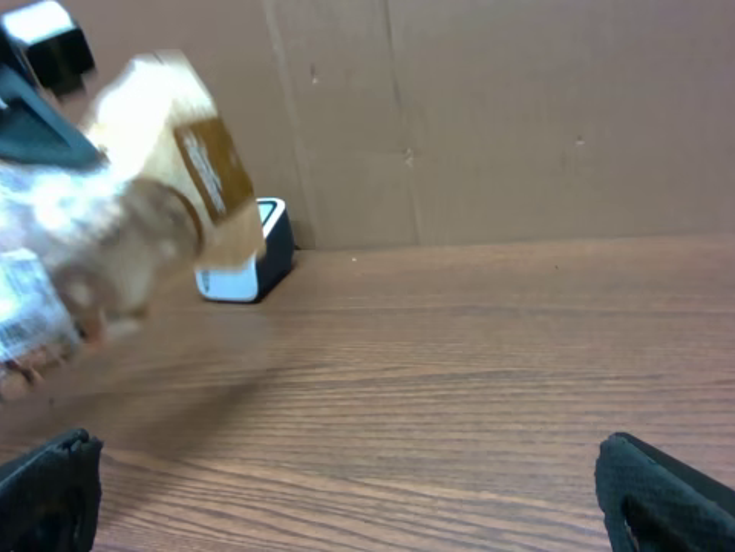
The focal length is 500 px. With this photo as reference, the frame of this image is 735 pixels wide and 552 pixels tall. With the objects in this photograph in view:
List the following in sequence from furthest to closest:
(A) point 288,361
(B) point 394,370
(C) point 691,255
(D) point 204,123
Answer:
(C) point 691,255 → (A) point 288,361 → (B) point 394,370 → (D) point 204,123

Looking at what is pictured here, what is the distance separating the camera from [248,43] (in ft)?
1.953

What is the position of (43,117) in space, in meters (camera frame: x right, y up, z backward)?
(-0.177, 0.087, -0.266)

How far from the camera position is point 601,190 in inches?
22.03

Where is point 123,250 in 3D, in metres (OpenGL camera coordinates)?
(-0.128, 0.013, -0.258)

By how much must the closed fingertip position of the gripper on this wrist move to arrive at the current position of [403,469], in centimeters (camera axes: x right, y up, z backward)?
(2.5, -9.2, -23.0)

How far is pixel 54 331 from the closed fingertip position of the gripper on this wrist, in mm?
219

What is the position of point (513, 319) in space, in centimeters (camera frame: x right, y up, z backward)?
(13.5, -4.0, -46.1)

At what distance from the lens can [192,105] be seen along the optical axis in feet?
0.927

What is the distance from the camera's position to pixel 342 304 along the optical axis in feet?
1.783

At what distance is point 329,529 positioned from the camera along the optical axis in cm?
29.4

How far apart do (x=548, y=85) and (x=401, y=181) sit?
196 millimetres

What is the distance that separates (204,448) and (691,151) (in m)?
0.547

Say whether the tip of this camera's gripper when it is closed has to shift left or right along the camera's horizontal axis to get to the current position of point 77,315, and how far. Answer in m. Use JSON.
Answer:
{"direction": "left", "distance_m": 0.150}

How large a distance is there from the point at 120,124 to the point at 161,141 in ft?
0.099

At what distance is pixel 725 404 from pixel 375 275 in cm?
35.9

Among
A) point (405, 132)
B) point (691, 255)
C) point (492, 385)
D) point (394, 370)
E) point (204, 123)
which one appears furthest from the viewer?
point (405, 132)

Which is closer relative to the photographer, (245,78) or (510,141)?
(510,141)

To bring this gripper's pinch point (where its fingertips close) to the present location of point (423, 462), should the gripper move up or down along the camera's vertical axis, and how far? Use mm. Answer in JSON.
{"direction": "down", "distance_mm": 88}

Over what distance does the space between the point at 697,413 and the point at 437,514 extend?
18.6cm

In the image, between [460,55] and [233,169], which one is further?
[460,55]

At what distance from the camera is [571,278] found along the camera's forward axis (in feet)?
1.671

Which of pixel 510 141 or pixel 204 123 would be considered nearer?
pixel 204 123

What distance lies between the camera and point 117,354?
0.525m

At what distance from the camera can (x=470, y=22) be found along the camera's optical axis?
0.518 meters

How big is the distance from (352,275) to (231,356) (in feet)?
0.604

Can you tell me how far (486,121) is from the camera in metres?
0.560
